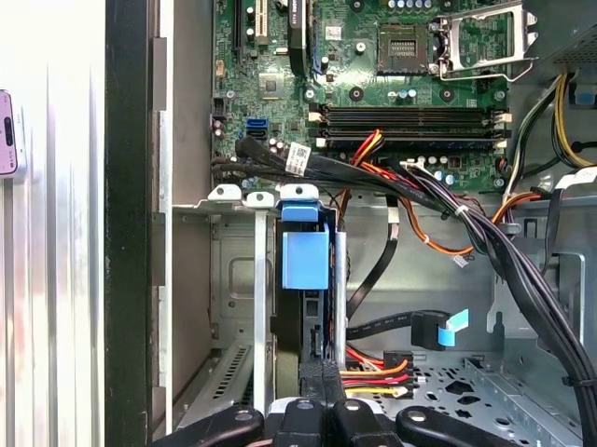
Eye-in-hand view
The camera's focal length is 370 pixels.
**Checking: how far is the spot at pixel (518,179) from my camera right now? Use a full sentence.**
Looking through the camera, the spot at pixel (518,179) is about 0.294 meters away.

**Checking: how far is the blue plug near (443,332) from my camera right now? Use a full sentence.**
Looking through the camera, the blue plug near (443,332) is about 0.155 meters away.

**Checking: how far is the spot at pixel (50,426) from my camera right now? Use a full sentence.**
Looking through the camera, the spot at pixel (50,426) is about 0.337 meters away.

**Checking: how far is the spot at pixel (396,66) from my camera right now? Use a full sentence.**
Looking through the camera, the spot at pixel (396,66) is about 0.303 meters away.

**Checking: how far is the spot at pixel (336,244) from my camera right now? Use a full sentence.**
Looking through the camera, the spot at pixel (336,244) is about 0.180 meters away.

